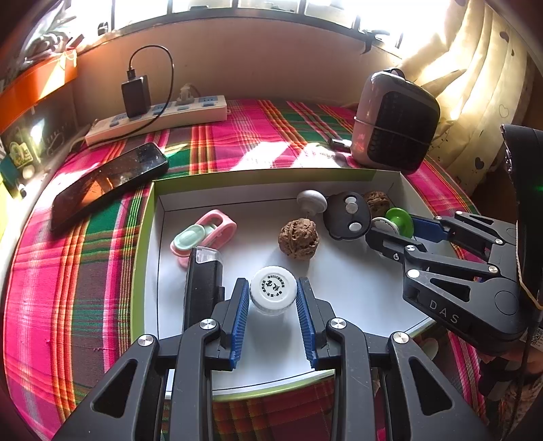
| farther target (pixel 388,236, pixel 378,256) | Pixel 378,256 |
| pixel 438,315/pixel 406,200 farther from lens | Pixel 406,200 |
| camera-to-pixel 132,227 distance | 154 mm |
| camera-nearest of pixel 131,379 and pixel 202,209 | Pixel 131,379 |
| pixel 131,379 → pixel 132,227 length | 140 mm |
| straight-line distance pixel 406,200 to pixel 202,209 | 203 mm |
